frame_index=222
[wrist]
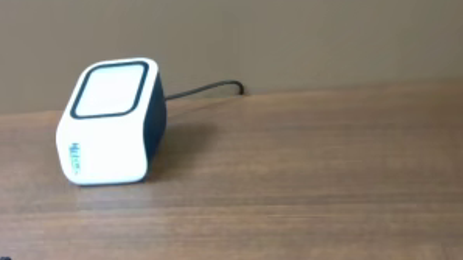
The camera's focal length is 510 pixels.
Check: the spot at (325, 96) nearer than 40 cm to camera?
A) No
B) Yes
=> A) No
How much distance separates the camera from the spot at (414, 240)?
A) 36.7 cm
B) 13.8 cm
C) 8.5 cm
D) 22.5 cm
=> A) 36.7 cm
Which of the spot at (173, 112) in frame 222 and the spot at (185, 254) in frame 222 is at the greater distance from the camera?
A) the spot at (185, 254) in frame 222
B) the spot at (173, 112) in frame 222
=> B) the spot at (173, 112) in frame 222
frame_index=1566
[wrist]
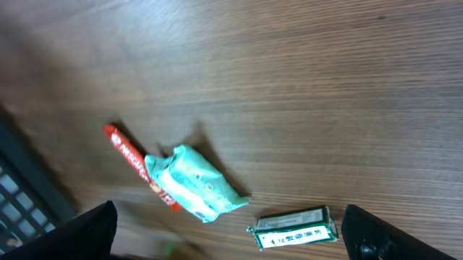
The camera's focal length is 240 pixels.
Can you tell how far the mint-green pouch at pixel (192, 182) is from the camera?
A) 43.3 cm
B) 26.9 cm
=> B) 26.9 cm
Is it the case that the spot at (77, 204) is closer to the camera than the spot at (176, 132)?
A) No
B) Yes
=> A) No
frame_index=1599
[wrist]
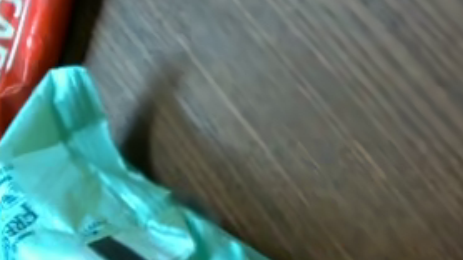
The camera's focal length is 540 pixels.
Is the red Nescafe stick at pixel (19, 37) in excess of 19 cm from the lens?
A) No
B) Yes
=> A) No
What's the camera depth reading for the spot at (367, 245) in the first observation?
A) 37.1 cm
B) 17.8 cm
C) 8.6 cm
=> A) 37.1 cm
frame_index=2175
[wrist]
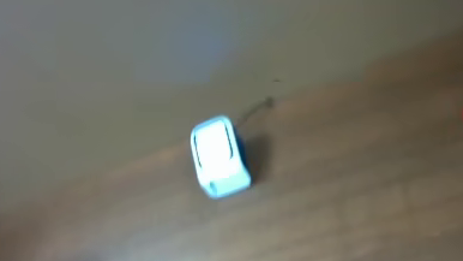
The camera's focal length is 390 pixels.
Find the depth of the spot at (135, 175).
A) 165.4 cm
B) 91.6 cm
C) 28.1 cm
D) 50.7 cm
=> B) 91.6 cm
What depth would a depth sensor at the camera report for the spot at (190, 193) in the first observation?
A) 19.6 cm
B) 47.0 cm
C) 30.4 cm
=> B) 47.0 cm
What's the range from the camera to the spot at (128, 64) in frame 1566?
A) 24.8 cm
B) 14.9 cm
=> A) 24.8 cm
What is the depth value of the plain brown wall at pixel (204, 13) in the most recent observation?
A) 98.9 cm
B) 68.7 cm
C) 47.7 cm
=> B) 68.7 cm
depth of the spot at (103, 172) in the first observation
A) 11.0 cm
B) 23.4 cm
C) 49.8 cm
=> C) 49.8 cm
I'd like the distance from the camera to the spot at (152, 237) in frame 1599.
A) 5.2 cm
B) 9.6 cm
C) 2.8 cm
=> B) 9.6 cm
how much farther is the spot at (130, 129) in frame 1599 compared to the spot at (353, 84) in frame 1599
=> 2.5 cm
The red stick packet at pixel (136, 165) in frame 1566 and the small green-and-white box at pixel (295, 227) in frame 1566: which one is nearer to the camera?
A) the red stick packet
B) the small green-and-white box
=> B) the small green-and-white box
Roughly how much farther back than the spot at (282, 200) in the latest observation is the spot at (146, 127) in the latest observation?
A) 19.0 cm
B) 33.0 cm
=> A) 19.0 cm
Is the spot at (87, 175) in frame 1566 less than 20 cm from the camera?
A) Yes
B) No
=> B) No
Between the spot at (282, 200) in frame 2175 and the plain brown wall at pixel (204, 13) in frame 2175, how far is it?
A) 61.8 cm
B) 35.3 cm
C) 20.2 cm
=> B) 35.3 cm
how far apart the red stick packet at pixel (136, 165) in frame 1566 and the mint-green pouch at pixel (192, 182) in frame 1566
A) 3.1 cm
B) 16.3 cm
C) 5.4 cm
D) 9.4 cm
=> D) 9.4 cm
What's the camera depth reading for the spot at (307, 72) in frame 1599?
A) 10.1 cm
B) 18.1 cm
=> A) 10.1 cm
